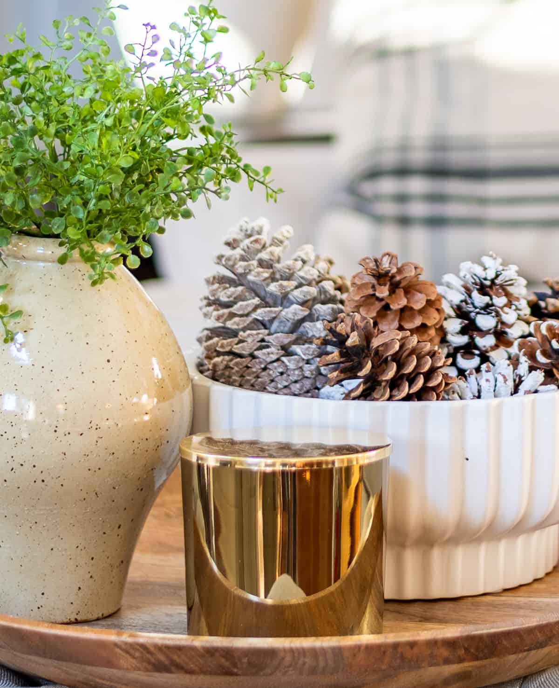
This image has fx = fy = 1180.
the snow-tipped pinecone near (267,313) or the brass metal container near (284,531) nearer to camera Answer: The brass metal container
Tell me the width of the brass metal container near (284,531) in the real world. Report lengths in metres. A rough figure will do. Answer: ~0.10 m
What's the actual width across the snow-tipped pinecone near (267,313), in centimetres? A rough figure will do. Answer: ~9 cm
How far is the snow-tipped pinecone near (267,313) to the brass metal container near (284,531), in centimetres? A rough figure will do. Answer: ~14 cm
